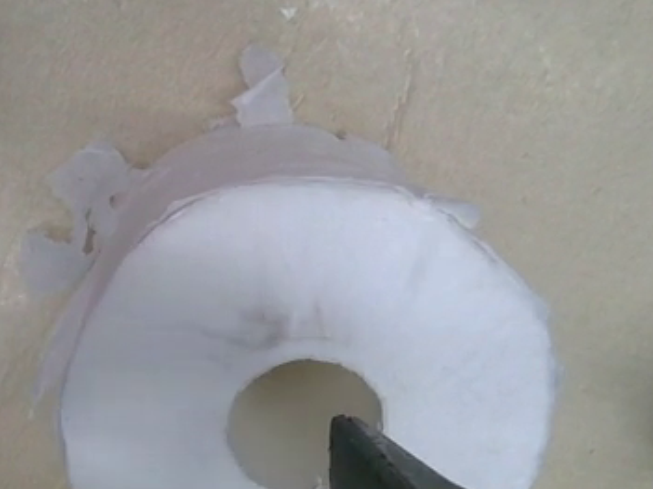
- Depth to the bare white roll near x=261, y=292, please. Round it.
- about 17 cm
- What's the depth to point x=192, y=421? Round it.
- about 17 cm
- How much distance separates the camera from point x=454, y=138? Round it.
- about 28 cm
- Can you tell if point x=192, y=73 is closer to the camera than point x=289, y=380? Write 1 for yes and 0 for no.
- 0
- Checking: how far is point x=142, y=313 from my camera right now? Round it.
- about 16 cm
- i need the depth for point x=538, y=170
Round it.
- about 28 cm
